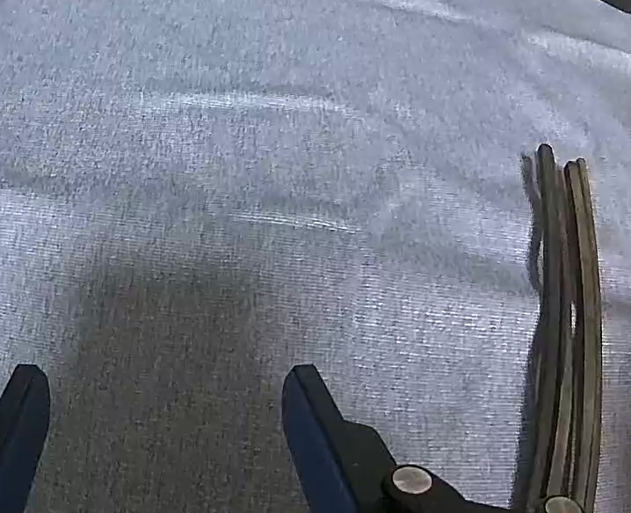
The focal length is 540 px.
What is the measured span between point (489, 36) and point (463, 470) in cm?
24.9

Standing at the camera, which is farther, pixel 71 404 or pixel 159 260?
pixel 159 260

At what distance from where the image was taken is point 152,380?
0.158 m

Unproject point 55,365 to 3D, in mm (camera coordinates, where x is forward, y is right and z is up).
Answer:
(153, -80, -35)

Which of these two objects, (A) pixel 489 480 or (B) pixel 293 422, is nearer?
(B) pixel 293 422

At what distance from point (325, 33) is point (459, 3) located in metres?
0.114

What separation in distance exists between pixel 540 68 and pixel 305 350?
0.775 feet

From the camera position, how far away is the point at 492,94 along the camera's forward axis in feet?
0.885

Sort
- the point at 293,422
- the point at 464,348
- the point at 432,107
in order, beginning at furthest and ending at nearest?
the point at 432,107
the point at 464,348
the point at 293,422

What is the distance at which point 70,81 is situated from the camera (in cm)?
21.8

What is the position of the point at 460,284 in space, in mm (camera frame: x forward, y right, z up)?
(201, 56, -11)

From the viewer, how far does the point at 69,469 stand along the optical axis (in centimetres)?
13.8

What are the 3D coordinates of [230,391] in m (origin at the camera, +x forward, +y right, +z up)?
(0.163, -0.025, -0.042)

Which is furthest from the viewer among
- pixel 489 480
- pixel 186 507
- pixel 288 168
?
pixel 288 168

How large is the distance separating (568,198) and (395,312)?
4.28 inches

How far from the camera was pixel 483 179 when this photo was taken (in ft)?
0.766

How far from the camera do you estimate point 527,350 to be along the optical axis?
0.632 feet

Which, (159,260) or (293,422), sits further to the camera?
(159,260)

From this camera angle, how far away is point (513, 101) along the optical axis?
271mm

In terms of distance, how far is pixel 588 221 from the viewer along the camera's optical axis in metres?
0.219

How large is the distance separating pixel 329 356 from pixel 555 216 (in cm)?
12.5

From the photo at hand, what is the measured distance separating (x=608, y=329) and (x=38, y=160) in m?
0.247

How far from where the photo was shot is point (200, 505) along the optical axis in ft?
0.468
